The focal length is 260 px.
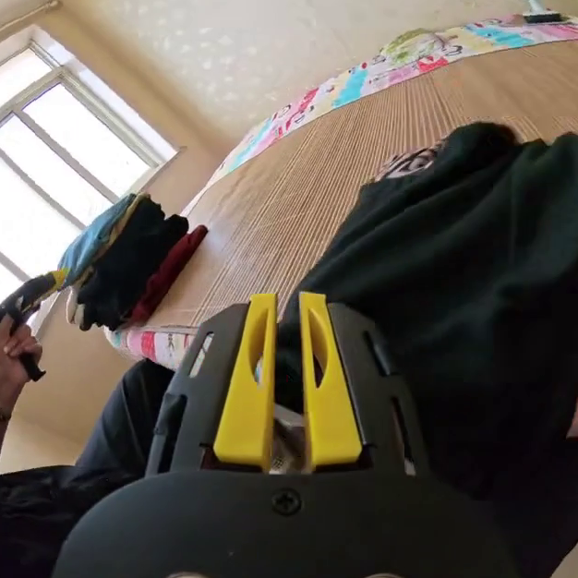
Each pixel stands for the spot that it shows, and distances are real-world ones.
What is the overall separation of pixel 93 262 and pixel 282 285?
58.9 centimetres

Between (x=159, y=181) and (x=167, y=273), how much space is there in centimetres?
144.5

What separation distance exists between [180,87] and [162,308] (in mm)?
1953

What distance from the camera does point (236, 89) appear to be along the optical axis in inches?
59.35

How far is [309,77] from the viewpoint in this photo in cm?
130.6

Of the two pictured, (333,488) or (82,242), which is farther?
(82,242)

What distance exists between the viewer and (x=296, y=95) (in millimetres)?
1438

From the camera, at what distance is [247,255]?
0.49 m

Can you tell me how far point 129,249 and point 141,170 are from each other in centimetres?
165.9

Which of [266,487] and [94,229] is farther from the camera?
[94,229]

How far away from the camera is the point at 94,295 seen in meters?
0.61

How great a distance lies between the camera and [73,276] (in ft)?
1.93

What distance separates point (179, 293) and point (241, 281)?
25.5 centimetres

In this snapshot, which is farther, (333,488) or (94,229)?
(94,229)

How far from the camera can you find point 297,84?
1.37m

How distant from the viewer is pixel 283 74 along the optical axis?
133.4 centimetres

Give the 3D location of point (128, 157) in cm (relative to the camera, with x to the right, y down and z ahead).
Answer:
(-131.1, -109.9, 174.7)

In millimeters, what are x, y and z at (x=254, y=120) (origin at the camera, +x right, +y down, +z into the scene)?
(-253, -1255, 1697)

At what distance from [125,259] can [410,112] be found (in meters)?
0.81

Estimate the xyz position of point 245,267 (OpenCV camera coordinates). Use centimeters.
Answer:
(-8.0, -3.9, 46.4)

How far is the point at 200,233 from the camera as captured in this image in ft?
2.53
